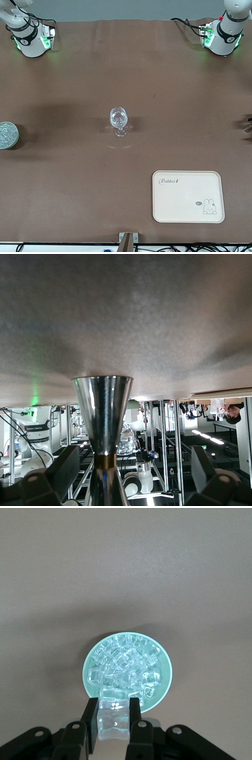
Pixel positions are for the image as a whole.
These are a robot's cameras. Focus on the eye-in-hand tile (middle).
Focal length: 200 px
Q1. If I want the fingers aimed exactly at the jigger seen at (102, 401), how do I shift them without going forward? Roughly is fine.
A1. left 17 millimetres, then up 54 millimetres

